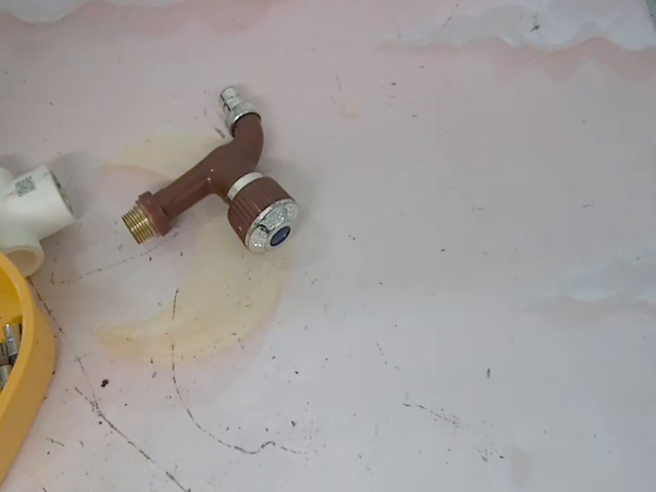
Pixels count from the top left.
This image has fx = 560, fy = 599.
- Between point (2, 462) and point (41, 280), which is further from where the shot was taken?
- Point (41, 280)
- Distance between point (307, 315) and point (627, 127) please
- 9.5 inches
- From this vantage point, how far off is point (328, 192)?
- 14.6 inches
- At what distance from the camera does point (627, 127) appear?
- 16.1 inches
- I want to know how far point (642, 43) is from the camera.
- 17.1 inches
